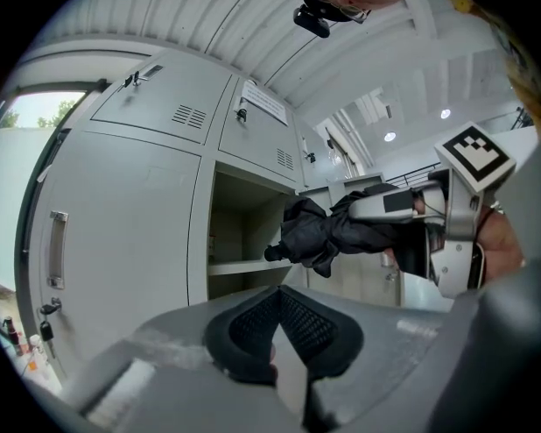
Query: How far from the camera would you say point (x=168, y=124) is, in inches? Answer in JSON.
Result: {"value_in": 7.8}
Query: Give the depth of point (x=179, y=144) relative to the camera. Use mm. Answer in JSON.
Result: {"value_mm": 210}
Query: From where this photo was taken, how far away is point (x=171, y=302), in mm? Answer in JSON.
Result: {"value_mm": 149}
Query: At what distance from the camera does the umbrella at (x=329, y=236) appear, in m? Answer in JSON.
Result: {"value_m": 0.173}
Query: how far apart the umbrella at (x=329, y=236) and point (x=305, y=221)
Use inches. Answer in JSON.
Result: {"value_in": 1.7}
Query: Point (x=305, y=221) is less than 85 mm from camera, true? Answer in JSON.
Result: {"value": false}
